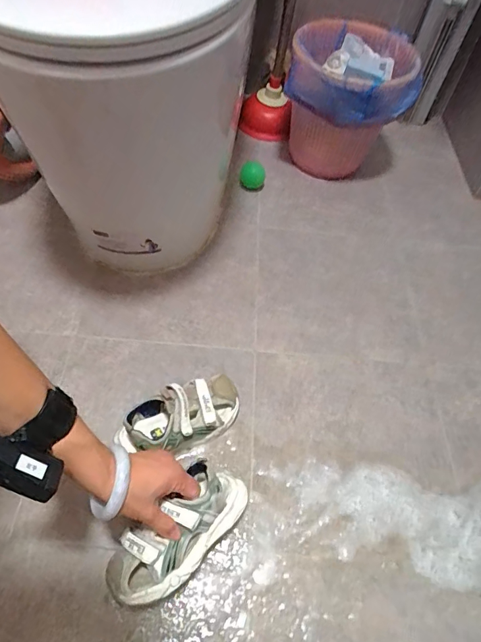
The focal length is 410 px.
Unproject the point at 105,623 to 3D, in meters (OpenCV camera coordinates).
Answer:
(-0.155, 0.347, 0.471)

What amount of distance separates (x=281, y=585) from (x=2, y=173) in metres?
0.809

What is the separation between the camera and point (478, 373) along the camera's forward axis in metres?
0.705

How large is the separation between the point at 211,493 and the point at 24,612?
0.251 m

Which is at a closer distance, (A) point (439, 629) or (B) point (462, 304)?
(A) point (439, 629)

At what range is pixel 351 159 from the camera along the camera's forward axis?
35.22 inches

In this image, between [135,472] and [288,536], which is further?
[288,536]

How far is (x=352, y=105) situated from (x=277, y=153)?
0.231 meters

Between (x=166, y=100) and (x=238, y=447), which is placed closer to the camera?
(x=166, y=100)

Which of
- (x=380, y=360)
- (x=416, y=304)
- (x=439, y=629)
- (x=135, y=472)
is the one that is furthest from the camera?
(x=416, y=304)

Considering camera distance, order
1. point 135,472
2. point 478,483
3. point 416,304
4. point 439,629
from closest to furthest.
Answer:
point 135,472 < point 439,629 < point 478,483 < point 416,304

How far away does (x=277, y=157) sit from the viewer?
3.226ft

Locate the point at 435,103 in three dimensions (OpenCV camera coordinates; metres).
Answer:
(0.612, -0.682, 1.289)

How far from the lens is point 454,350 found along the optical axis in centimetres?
73.6

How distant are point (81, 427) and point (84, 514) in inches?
7.57

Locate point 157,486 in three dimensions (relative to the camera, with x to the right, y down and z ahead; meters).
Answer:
(-0.088, 0.174, 0.433)

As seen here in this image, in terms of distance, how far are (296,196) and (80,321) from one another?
0.539 m

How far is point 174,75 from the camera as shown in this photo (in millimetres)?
490

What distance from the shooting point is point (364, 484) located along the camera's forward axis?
582 millimetres

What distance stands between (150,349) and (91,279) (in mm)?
192

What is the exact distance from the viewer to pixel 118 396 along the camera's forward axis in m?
0.631

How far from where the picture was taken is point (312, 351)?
0.702 m

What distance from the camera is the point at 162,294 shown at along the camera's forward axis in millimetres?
749
